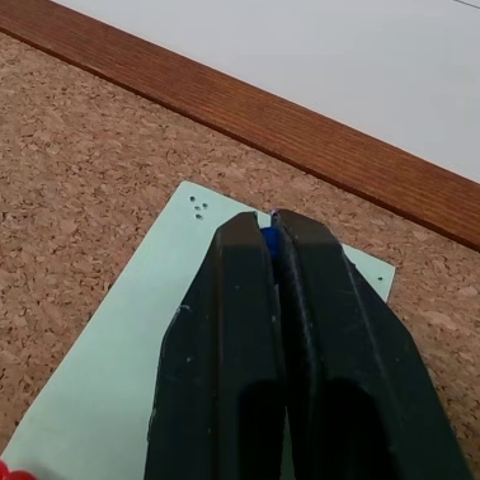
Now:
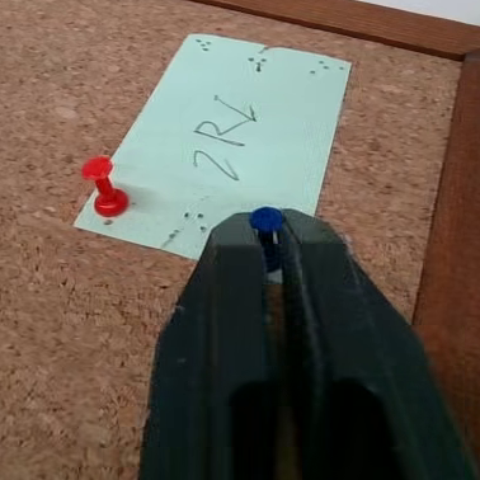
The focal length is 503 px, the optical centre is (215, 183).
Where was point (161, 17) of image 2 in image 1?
[149, 142]
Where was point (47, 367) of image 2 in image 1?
out of view
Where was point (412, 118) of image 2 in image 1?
[467, 384]
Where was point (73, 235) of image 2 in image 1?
out of view
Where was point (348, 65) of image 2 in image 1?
[390, 272]
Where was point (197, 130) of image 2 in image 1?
hidden
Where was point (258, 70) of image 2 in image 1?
hidden
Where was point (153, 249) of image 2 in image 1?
out of view
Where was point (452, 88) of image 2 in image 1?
out of view
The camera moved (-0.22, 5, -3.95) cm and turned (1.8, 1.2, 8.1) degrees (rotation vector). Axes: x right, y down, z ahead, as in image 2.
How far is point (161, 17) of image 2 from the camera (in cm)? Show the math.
Match in image 1: (149, 142)
Lens distortion: small
With the camera's turn undone = (149, 142) rotated by (-1.8, -1.2, -8.1) degrees = (134, 168)
Disparity in y = 168 - 17 = 151 px
Pixels from centre = 168 - 183 = -15 px
Depth = (focal length · move down - pixels from centre · move ahead) / disparity = (503 · 5 - (-15) · (-3.95)) / 151 = (2515 - 59.25) / 151 = 2455.75 / 151 = 16.3 cm
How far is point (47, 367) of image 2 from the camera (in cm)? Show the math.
Match in image 1: out of view, so can't triangulate
Depth ≈ 9.0 cm
